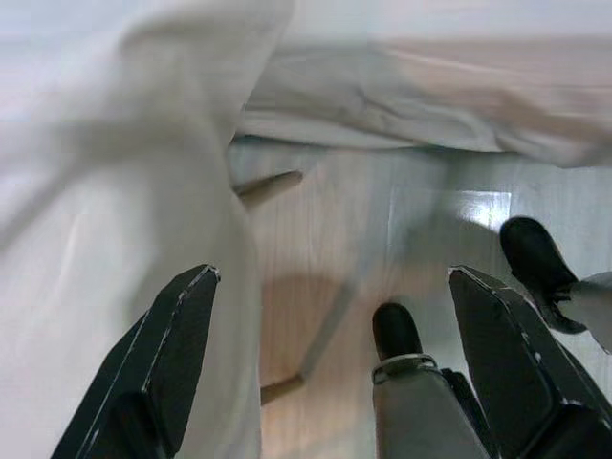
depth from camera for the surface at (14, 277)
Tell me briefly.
12.0 cm.
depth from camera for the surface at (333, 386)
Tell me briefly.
62.1 cm.
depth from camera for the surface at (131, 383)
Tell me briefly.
6.6 cm.
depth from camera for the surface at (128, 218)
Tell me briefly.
12.6 cm.
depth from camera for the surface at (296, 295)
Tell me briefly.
62.3 cm.
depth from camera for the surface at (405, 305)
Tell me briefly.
60.9 cm.
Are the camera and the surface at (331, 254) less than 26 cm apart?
no
